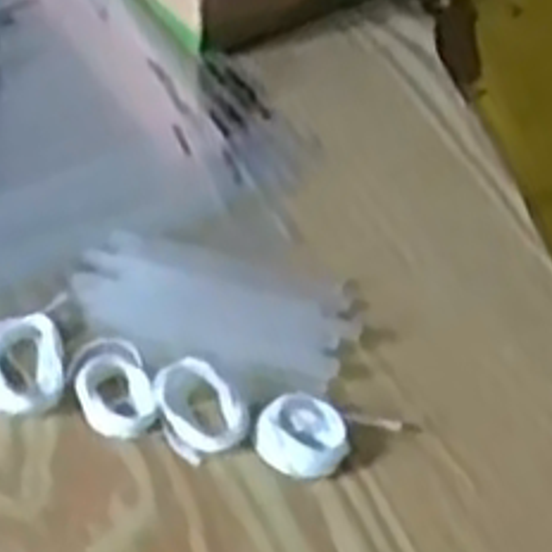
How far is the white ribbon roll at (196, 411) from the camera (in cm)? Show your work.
Edge pixels: (177, 360), (221, 455)
Actual span ≈ 3.2 cm
Apparent span = √((221 − 177)² + (455 − 360)²) = 105 px
Focal length ≈ 1530 px
Distance = focal length × actual span ÷ apparent span = 1530 × 3.2 ÷ 105 = 46.6 cm
